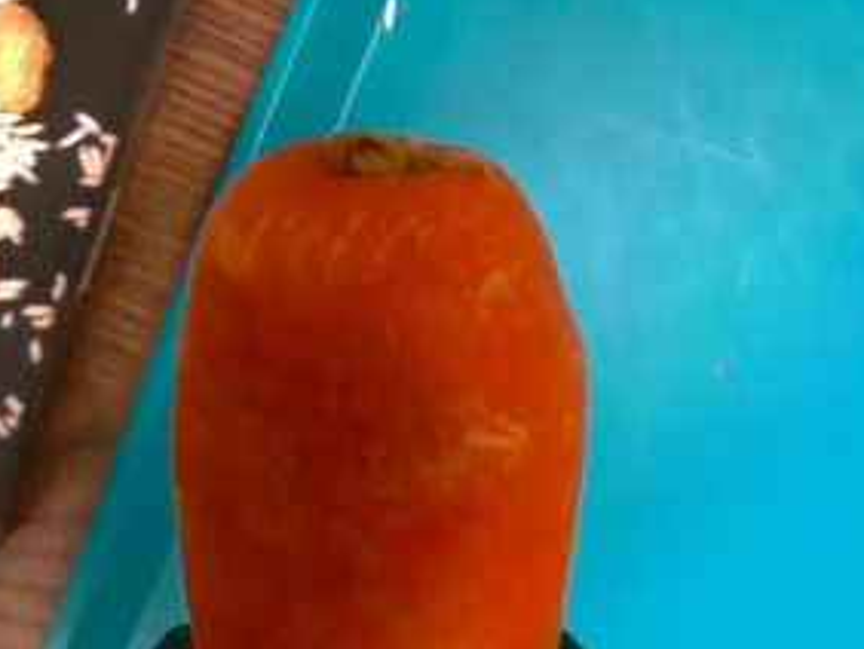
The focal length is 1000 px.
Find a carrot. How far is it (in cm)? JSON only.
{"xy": [378, 423], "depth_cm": 6.6}
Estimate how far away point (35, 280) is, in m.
0.213
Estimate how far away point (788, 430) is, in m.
0.215
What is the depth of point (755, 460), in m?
0.216
